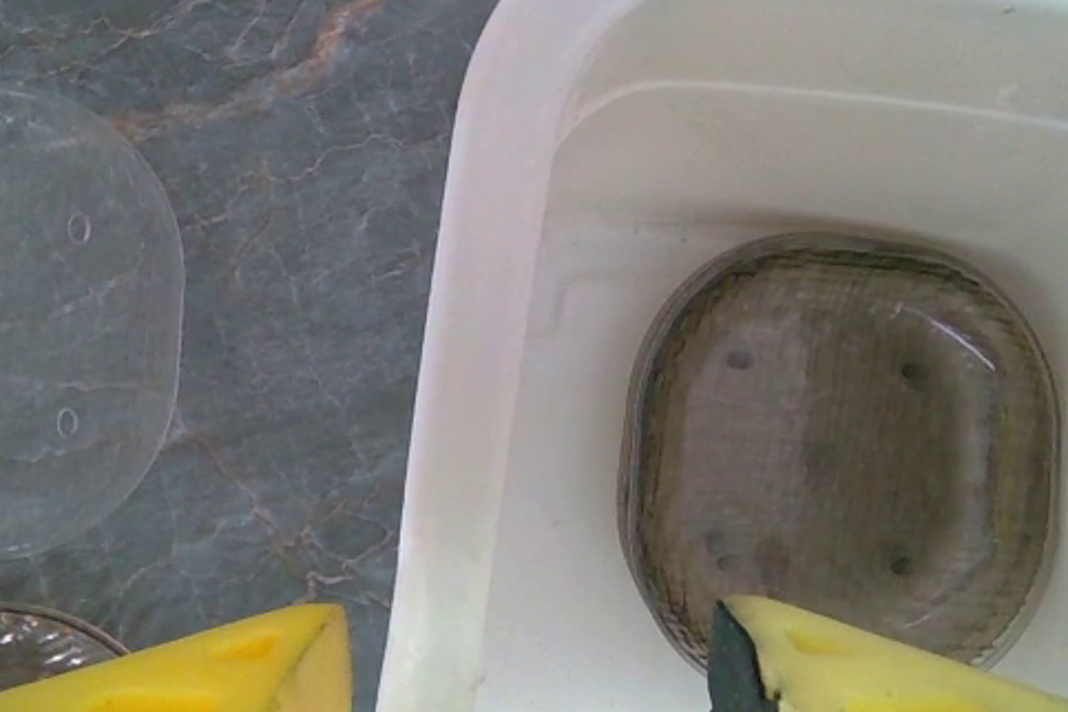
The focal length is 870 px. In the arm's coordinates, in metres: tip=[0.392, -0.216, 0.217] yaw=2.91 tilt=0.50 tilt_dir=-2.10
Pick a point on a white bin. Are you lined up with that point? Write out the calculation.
White bin: at (744, 56)
Going straight down, the gripper lands at: (494, 589)
Gap right in the picture ≈ 0.049 m
Gap up in the picture ≈ 0.084 m
Picture right, in the arm's axes = (cos(yaw), sin(yaw)) = (cos(2.91), sin(2.91)) = (-0.973, 0.230)
Picture up, in the arm's axes = (-sin(yaw), cos(yaw)) = (-0.230, -0.973)
Move = gap right × picture right + gap up × picture up = 0.049 × (-0.973, 0.230) + 0.084 × (-0.230, -0.973) = (-0.067, -0.070) m
New position = tip + move = (0.392, -0.216) + (-0.067, -0.070) = (0.325, -0.286) m
Distance to move = √((-0.067)² + (-0.070)²) = 0.097 m
Lined up (within 0.02 m)? 0.097 ≥ 0.02, so no
